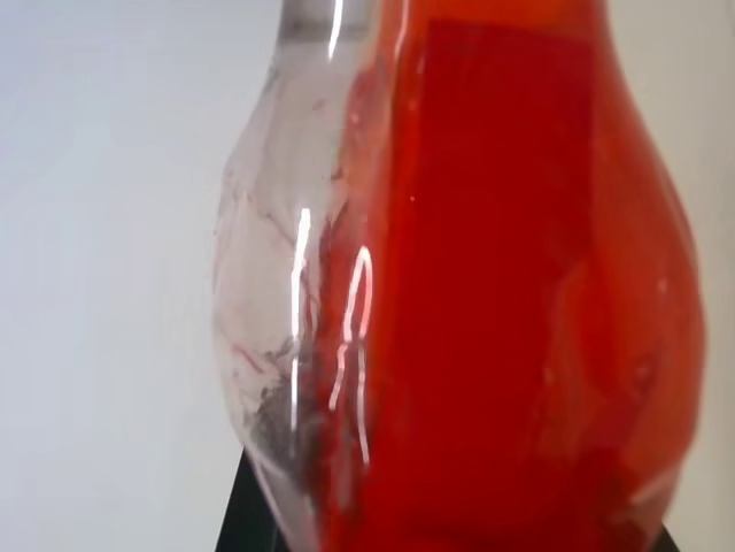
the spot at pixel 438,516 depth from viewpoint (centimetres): 6.2
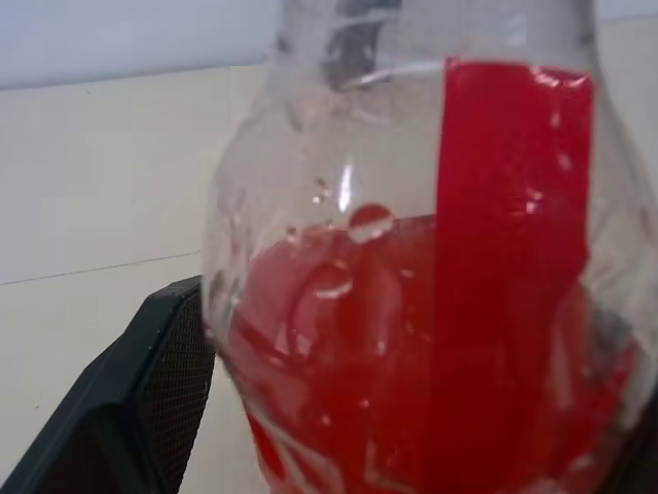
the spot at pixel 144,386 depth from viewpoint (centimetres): 6.0
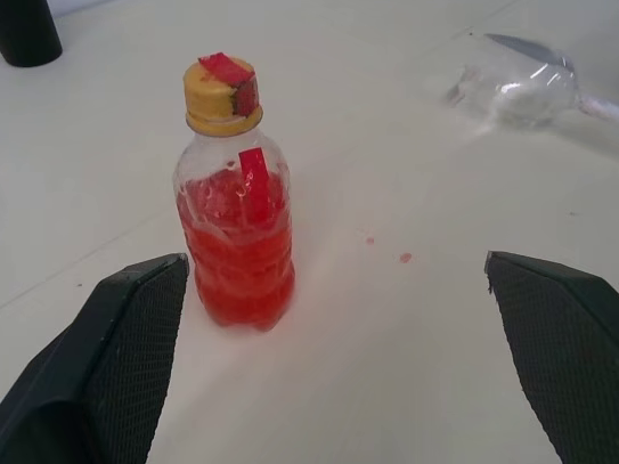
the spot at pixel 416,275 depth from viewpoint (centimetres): 29.8
